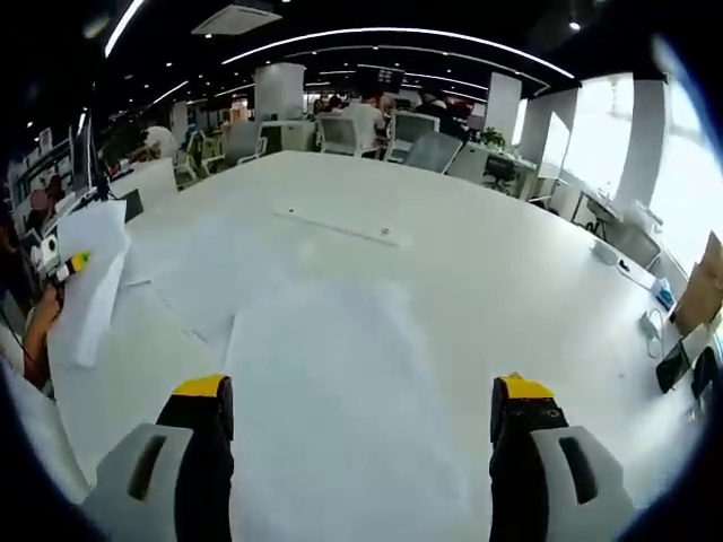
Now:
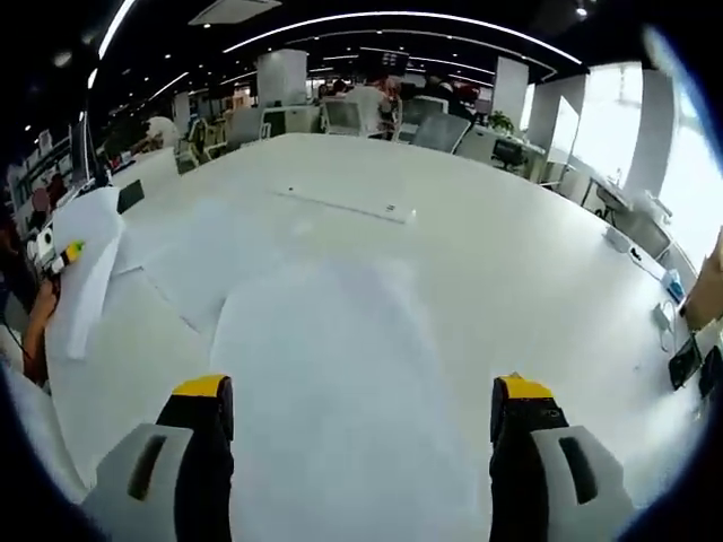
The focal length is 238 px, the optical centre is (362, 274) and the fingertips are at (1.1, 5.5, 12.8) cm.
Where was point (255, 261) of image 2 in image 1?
[260, 281]
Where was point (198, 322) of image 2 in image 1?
[208, 335]
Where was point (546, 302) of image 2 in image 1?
[534, 318]
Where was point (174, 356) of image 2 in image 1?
[186, 368]
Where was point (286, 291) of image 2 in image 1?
[289, 311]
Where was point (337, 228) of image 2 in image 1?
[335, 251]
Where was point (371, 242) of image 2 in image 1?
[367, 264]
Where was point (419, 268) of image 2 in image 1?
[413, 290]
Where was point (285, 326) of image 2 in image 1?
[289, 344]
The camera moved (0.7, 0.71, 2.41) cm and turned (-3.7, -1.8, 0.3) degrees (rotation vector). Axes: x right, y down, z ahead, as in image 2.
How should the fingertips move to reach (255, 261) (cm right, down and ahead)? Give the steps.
In image 1: (260, 281)
Lens distortion: small
Corrected for the turn = (260, 281) rotated by (3.7, 1.8, -0.3) degrees = (269, 266)
Parallax in x = 269 - 255 = 14 px
Pixels from centre = 269 - 362 = -93 px
Depth = (focal length * move right - pixels from centre * move ahead) / parallax = (238 * 0.7 - (-93) * 2.41) / 14 = (166.6 - (-224.13)) / 14 = 390.73 / 14 = 27.9 cm
Right of the camera ~ -13.4 cm
Down from the camera ~ -1.6 cm
Offset = (right, down, depth) - fingertips = (-13.4, -1.6, 27.9) - (1.1, 5.5, 12.8) = (-14.5, -7.1, 15.1) cm
Would the fingertips close on that exact spot? no
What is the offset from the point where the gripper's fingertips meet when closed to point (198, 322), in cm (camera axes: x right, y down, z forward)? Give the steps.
In image 1: (208, 335)
Lens distortion: too large to triangulate
Depth by eye ~ 20.1 cm
Right of the camera ~ -17.0 cm
Down from the camera ~ 5.0 cm
Offset = (right, down, depth) - fingertips = (-17.0, 5.0, 20.1) - (1.1, 5.5, 12.8) = (-18.1, -0.5, 7.3) cm
Would the fingertips close on that exact spot? no
